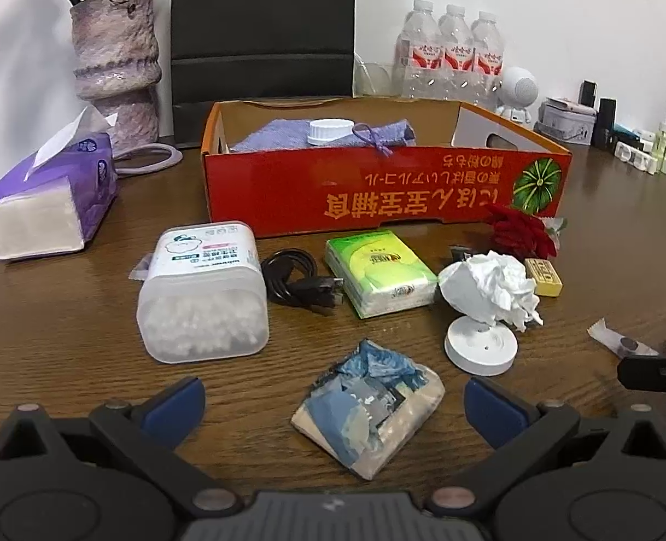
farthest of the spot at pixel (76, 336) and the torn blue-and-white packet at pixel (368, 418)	the spot at pixel (76, 336)
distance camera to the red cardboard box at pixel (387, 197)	0.318 m
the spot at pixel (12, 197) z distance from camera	0.254 m
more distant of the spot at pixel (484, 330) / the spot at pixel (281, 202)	the spot at pixel (281, 202)
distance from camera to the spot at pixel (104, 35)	0.420 m
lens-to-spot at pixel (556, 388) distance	0.192 m
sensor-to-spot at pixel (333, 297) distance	0.234 m
